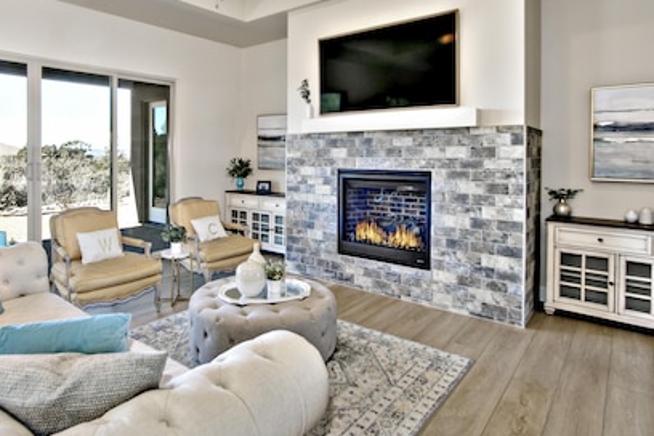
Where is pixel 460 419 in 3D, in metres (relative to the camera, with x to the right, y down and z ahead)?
(0.69, 1.07, 2.48)

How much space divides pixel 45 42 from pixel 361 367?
4.38 m

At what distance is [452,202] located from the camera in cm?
401

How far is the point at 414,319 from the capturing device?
3.86 m

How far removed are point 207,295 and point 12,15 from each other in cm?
351

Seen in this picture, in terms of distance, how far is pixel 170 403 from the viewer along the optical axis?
3.51 feet

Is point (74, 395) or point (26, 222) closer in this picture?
point (74, 395)

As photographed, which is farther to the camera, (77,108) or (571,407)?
(77,108)

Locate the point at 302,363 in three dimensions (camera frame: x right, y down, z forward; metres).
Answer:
(-0.09, 0.47, 1.42)

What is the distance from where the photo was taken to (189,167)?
18.7 ft

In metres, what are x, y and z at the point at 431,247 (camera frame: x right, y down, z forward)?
(0.95, 0.26, 4.16)

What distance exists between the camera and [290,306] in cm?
278

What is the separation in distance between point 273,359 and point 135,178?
4550mm

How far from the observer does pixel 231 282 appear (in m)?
3.17

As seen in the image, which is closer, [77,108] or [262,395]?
[262,395]

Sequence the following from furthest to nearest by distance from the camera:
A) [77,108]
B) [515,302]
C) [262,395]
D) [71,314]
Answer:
[77,108]
[515,302]
[71,314]
[262,395]

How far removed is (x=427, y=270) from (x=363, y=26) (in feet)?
8.33

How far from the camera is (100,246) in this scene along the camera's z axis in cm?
362

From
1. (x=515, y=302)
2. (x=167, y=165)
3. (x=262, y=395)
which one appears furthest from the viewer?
(x=167, y=165)

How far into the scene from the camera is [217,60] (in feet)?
19.5

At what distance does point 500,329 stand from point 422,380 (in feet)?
4.08

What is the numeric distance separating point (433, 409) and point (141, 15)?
490cm

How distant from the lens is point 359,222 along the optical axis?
4636 millimetres
